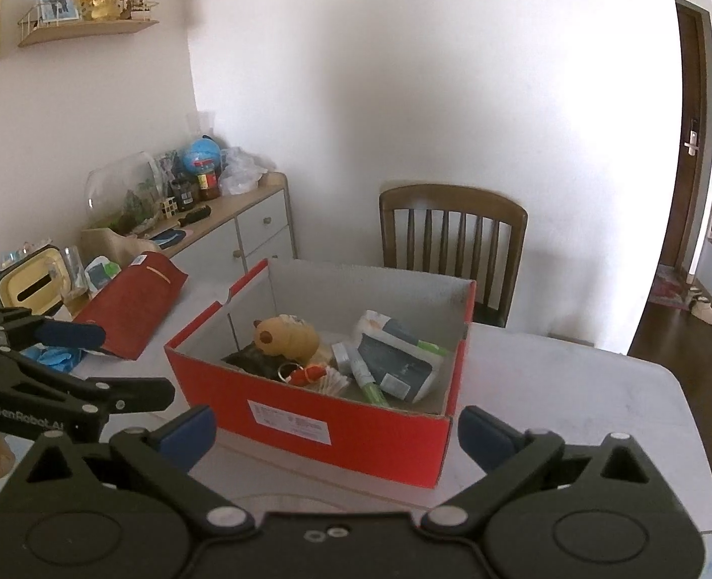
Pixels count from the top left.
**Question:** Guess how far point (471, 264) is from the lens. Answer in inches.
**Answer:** 44.9 inches.

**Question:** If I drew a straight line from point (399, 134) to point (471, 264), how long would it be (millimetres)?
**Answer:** 456 millimetres.

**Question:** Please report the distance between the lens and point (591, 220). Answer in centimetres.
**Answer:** 96.2 centimetres.

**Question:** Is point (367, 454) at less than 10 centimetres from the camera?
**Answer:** Nope.

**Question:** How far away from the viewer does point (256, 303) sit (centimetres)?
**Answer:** 48.2 centimetres.

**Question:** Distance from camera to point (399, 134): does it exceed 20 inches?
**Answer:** Yep.

